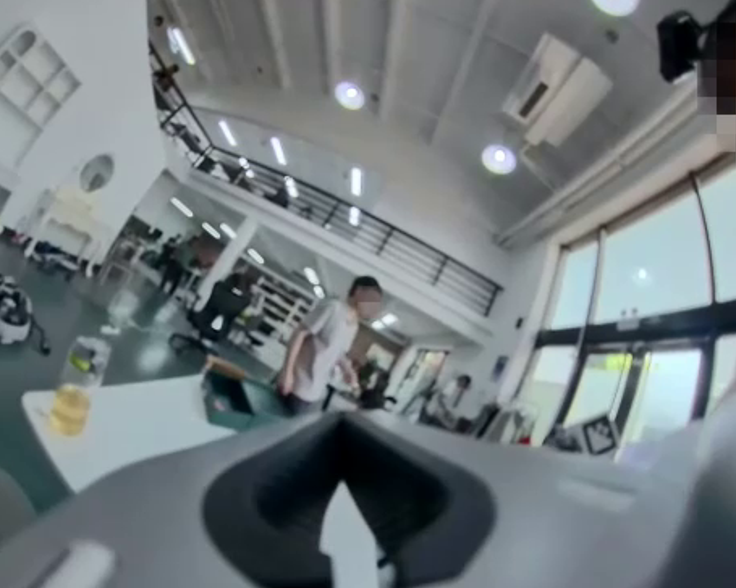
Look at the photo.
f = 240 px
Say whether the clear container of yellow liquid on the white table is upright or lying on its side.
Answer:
It is standing upright.
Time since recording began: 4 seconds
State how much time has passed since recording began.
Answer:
4 seconds have passed since recording began.
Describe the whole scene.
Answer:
This is a tilted, wide-angle view of a large, high-ceilinged indoor space with a railed upper level and big windows on the right. A person in a light short-sleeved top stands beyond a white table, with office chairs, shelves and other people farther back. A dark and grey gripper fills the bottom of the view.
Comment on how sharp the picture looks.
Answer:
The picture is rather soft and blurry, with little fine detail in the background.
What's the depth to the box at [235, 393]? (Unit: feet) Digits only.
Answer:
2.4
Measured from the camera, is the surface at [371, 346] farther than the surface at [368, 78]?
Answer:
Yes
